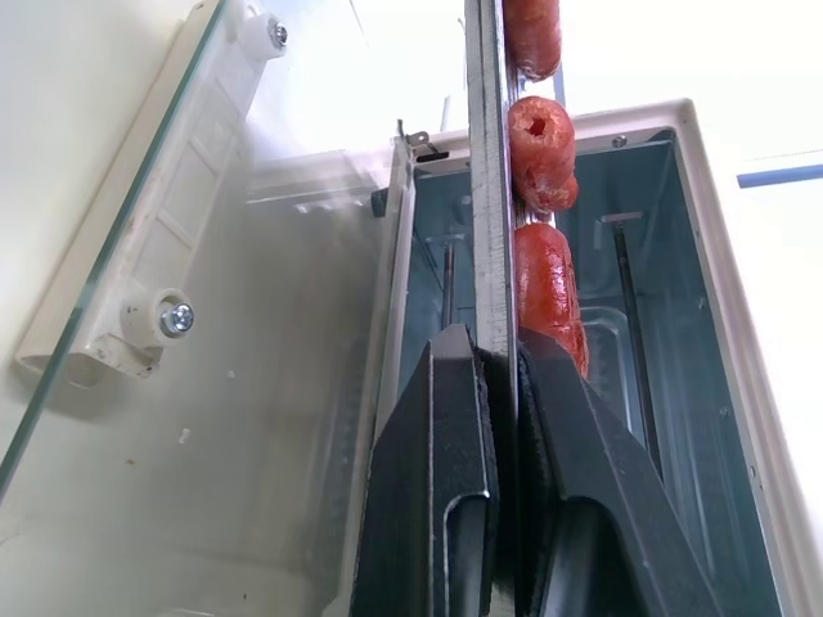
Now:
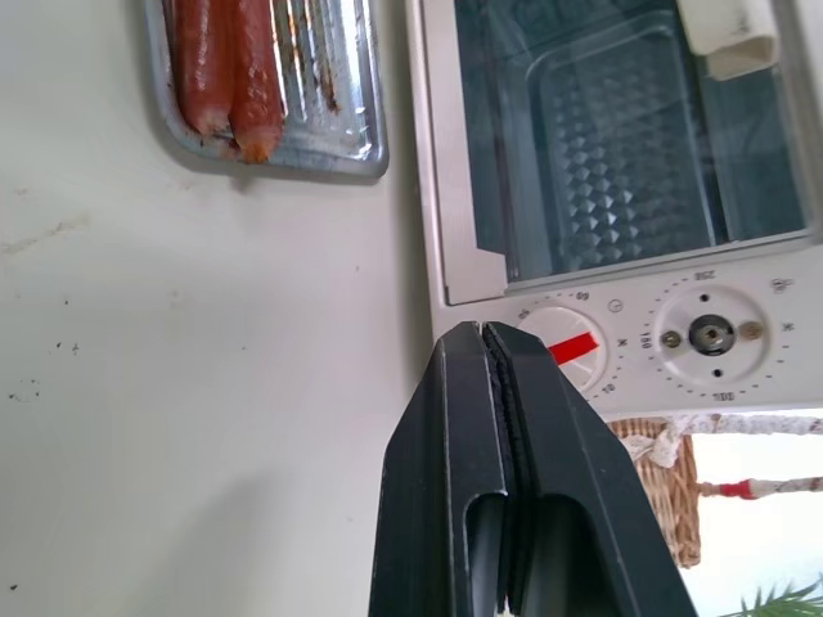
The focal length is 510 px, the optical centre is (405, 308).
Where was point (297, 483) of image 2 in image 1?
out of view
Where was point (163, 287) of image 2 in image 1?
out of view
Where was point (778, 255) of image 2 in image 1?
out of view
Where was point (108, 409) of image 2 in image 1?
out of view
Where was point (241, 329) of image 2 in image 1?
out of view
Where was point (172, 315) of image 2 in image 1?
out of view
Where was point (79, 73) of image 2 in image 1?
out of view
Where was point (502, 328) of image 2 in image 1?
on the gripper
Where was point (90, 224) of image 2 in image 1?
out of view
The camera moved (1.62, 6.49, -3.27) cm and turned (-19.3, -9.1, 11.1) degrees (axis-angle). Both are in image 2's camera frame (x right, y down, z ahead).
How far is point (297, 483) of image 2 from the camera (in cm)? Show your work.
Same point in image 1: out of view, so can't triangulate
Depth ≈ 17.9 cm
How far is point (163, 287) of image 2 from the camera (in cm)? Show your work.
Same point in image 1: out of view, so can't triangulate
Depth ≈ 15.0 cm
